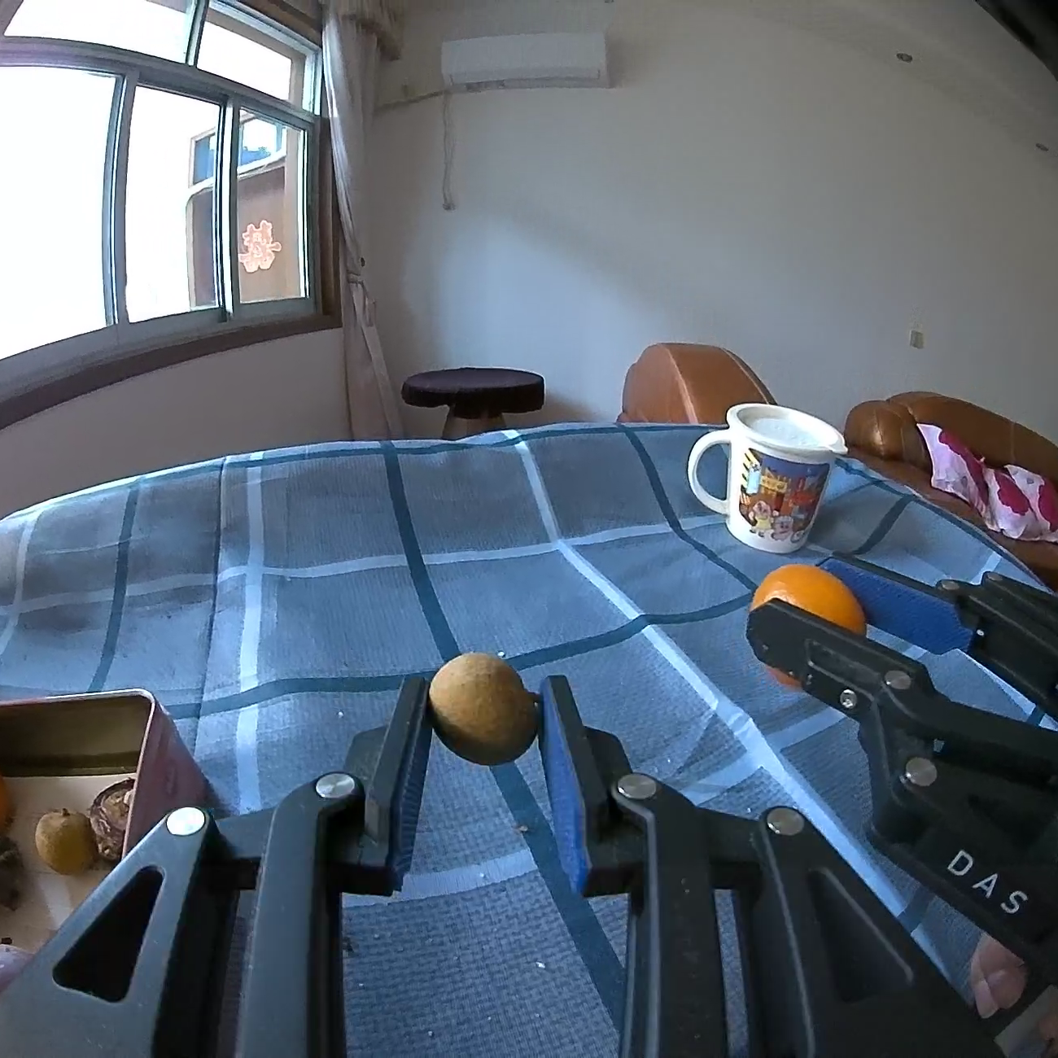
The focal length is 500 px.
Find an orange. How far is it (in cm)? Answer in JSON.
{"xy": [810, 589], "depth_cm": 12.1}
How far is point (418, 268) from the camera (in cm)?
222.5
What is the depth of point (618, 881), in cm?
6.5
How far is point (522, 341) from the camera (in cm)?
231.4
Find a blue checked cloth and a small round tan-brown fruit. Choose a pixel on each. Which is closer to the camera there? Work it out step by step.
Blue checked cloth: at (273, 592), depth ≈ 28.3 cm
Small round tan-brown fruit: at (485, 714), depth ≈ 10.4 cm
Comparison: 10.4 < 28.3
Closer: small round tan-brown fruit
